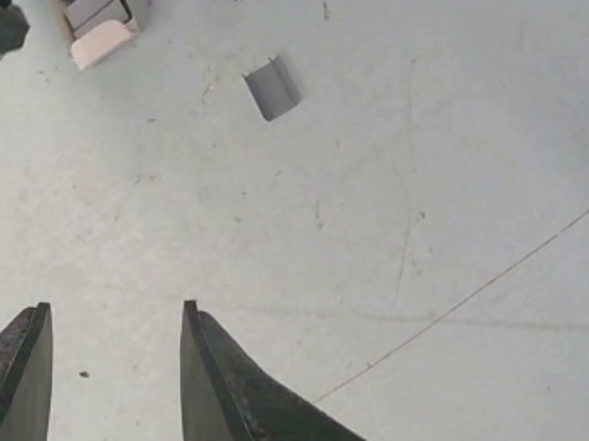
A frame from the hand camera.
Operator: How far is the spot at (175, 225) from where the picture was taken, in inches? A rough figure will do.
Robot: ~13in
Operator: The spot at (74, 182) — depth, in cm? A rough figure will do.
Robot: ~34cm
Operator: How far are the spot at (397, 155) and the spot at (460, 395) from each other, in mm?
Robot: ~89mm
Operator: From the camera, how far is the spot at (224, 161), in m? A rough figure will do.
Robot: ~0.32m
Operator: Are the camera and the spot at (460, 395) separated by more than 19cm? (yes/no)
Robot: Yes
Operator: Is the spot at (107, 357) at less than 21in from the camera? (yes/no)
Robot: Yes
